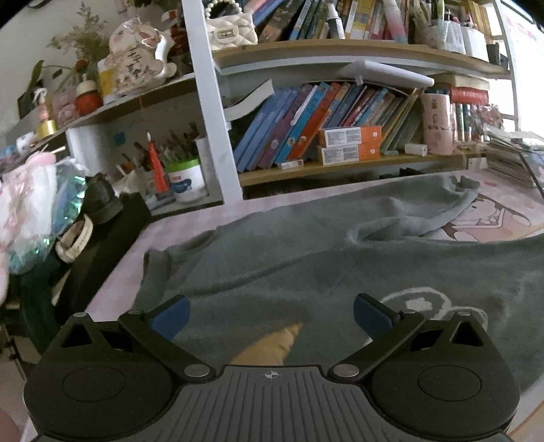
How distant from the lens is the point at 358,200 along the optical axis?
1.315 ft

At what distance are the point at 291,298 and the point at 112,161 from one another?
772 mm

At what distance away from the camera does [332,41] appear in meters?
0.41

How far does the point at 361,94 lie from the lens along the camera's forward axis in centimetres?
51.6

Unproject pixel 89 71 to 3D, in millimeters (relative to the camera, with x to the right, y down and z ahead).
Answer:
(-474, -422, 422)

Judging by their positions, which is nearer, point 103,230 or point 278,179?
point 103,230

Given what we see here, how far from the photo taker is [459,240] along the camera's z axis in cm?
26.6

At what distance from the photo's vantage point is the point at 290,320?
195 mm

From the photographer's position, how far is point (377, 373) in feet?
0.18

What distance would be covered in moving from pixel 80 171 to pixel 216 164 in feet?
0.95

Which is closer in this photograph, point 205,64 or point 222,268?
point 222,268

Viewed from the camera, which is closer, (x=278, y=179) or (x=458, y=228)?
(x=458, y=228)

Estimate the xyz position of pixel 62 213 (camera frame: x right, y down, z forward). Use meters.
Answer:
(-0.352, -0.035, 0.315)

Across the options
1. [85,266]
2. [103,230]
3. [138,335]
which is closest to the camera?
[138,335]

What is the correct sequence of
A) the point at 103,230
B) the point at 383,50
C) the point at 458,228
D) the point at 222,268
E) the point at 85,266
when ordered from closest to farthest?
the point at 222,268 → the point at 458,228 → the point at 85,266 → the point at 103,230 → the point at 383,50

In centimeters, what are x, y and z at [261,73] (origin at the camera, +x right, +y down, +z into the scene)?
(-3.0, -45.3, 61.2)

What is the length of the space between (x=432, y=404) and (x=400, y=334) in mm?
34

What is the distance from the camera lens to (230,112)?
1.574 feet

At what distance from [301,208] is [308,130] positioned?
256 mm

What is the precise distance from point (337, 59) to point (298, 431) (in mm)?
686

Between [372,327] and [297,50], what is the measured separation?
0.56 meters

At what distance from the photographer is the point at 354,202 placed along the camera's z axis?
395mm

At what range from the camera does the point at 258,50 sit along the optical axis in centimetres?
41.8
